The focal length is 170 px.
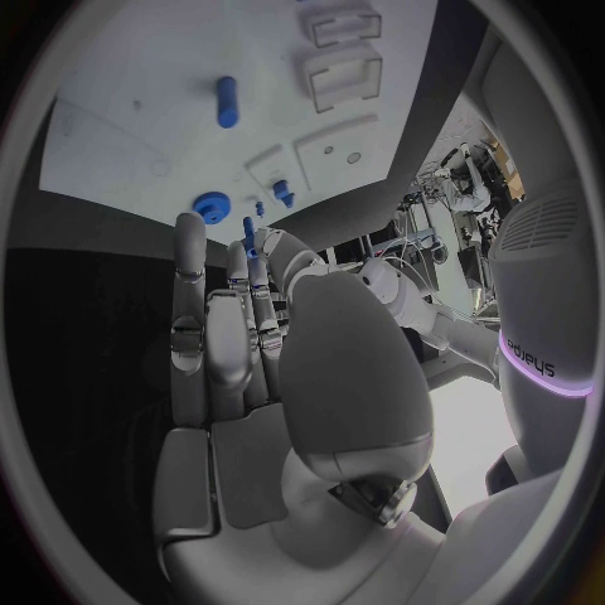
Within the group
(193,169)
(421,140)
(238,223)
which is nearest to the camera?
(193,169)

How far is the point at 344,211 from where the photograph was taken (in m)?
0.422

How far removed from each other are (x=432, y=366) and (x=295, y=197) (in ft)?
10.775

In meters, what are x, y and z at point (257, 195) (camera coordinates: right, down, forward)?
(-0.069, -0.145, 0.264)

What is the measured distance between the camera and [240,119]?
123 millimetres

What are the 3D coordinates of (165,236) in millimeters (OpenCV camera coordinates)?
(-257, -103, 261)

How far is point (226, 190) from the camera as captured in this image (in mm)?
224

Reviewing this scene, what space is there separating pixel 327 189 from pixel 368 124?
0.144m

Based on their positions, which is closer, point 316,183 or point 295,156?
point 295,156

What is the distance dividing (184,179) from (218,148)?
0.200 ft

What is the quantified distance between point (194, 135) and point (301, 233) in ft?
1.303

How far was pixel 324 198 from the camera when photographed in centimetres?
33.2

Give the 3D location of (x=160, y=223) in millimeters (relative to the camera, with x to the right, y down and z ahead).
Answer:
(-238, -109, 225)

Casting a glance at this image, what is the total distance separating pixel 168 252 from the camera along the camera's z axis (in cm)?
31.6

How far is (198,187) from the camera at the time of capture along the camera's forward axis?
19.1cm

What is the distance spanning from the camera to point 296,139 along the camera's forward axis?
176mm

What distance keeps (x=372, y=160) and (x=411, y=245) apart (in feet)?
4.689

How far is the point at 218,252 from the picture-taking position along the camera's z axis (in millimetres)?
434

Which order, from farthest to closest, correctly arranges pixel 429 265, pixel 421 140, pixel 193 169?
pixel 429 265
pixel 421 140
pixel 193 169

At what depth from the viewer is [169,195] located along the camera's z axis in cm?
17.7

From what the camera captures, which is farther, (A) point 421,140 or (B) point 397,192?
(B) point 397,192

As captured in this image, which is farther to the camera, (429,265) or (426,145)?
(429,265)

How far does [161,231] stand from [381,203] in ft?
1.741
